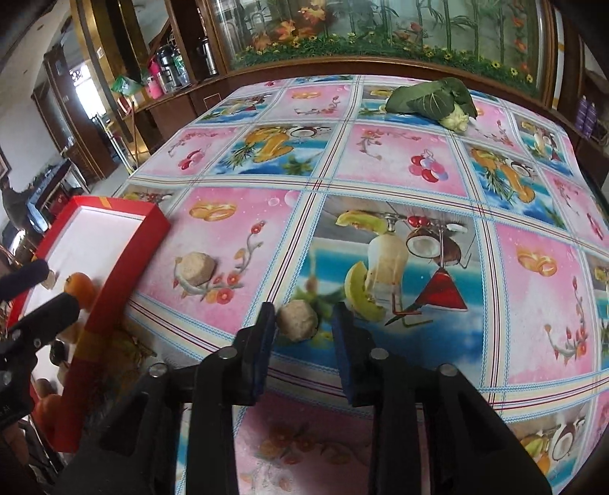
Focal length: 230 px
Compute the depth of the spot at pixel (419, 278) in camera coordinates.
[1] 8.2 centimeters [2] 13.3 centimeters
2

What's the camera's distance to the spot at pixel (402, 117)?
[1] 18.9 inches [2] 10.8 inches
2

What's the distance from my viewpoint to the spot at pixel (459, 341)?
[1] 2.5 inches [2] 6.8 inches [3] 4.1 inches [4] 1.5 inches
3

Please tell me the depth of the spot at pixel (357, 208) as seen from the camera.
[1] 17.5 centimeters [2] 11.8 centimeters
1

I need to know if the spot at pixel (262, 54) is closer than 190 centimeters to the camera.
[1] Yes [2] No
1

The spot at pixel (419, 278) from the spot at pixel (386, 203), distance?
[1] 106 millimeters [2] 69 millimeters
2

